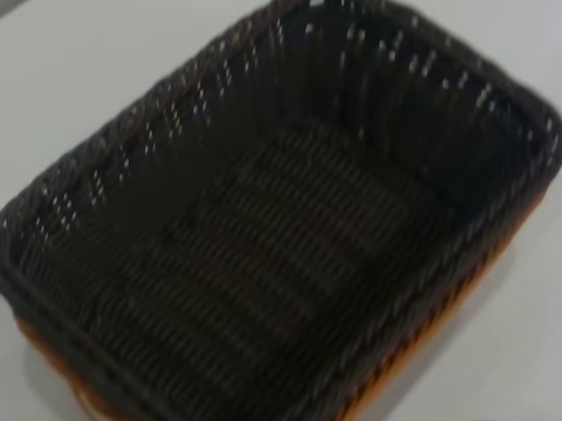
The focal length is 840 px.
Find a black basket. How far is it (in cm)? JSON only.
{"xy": [239, 253], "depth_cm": 58.9}
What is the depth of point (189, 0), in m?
0.721
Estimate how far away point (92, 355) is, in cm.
46.7
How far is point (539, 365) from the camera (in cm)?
55.0
